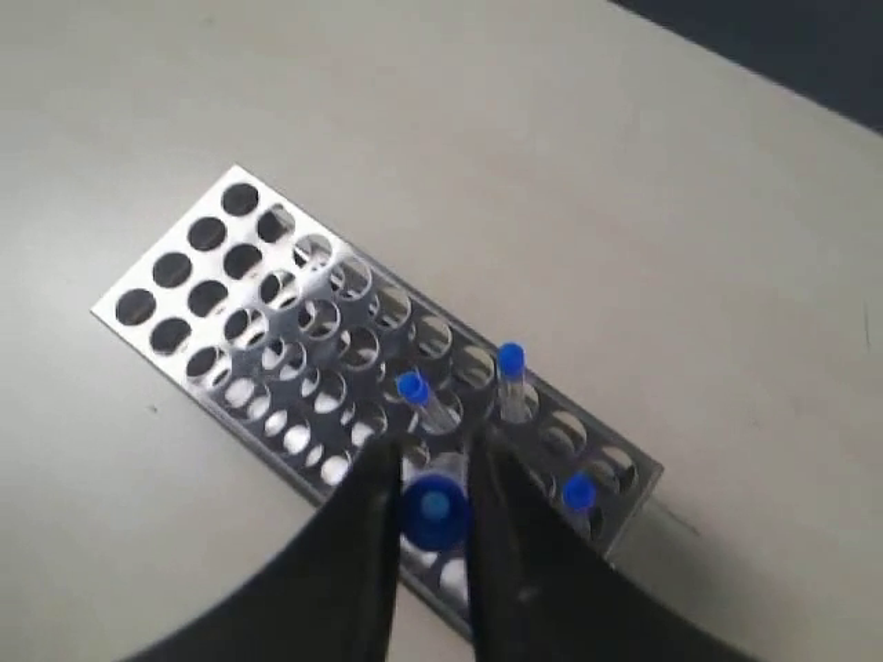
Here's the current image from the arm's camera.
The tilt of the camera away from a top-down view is 20 degrees.
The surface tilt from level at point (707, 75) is 0 degrees.
